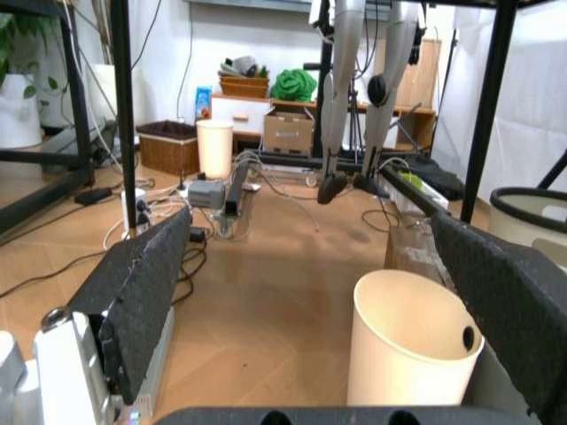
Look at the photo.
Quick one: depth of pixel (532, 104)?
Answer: I'd estimate 56.8 inches.
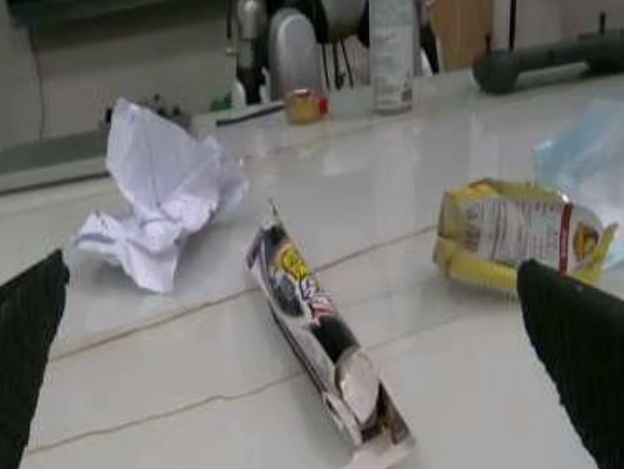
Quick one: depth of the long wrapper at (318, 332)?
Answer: I'd estimate 10.4 inches.
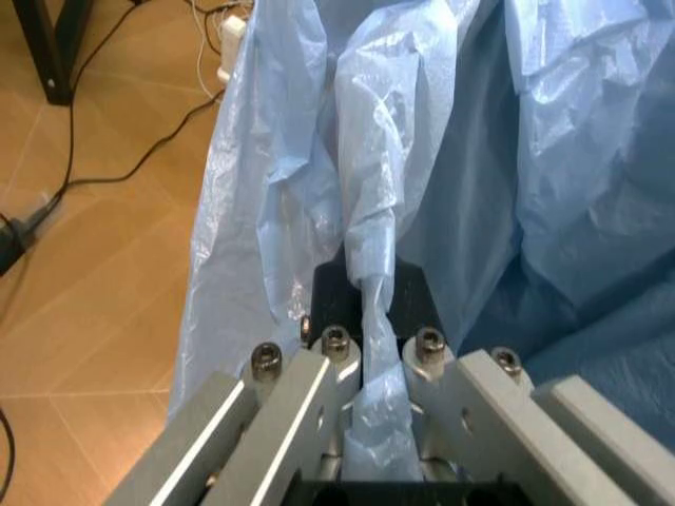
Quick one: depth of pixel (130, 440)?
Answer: I'd estimate 27.2 inches.
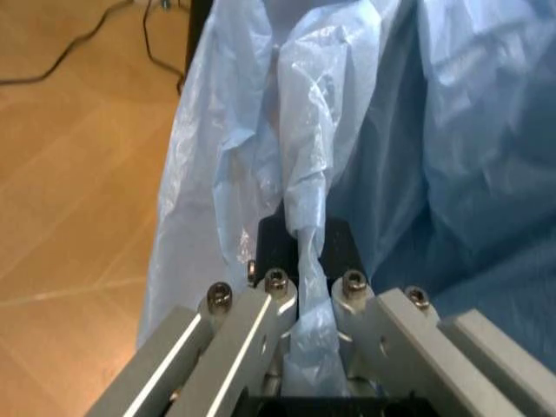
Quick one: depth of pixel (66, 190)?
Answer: I'd estimate 24.6 inches.
